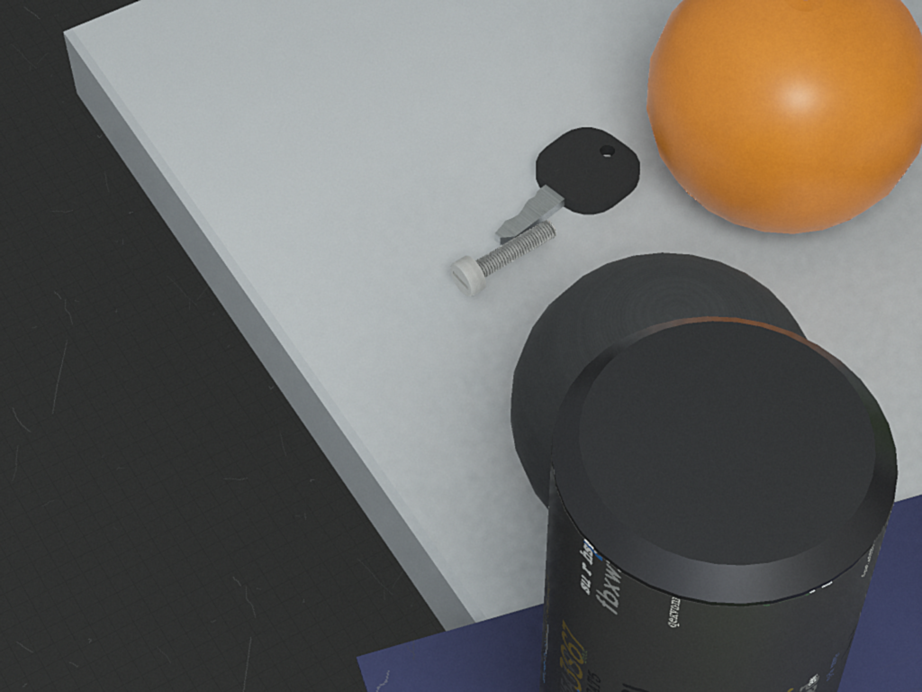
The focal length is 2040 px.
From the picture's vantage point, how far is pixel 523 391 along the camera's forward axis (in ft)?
1.392

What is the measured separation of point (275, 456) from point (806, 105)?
79.9 cm

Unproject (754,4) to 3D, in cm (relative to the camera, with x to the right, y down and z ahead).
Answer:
(6.8, -7.9, 47.2)

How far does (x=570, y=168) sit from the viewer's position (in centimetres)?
52.0

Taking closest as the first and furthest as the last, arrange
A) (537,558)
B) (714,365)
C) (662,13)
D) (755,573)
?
(755,573), (714,365), (537,558), (662,13)

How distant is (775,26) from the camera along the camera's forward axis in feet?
1.534

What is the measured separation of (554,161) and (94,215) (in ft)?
2.847

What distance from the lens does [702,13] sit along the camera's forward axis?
47.8 centimetres

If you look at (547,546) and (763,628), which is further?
(547,546)

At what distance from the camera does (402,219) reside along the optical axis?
51.5 centimetres

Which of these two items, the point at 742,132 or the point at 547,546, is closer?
the point at 547,546

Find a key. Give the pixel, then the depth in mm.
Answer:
(576, 178), 518 mm

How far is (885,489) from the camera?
0.307 m

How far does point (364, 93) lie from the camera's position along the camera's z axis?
1.777 feet

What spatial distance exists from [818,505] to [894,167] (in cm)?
19.6

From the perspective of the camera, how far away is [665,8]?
56.0 centimetres

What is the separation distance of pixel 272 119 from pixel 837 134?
0.503 feet

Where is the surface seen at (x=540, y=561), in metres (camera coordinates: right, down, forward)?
(0.018, 0.048, 0.454)
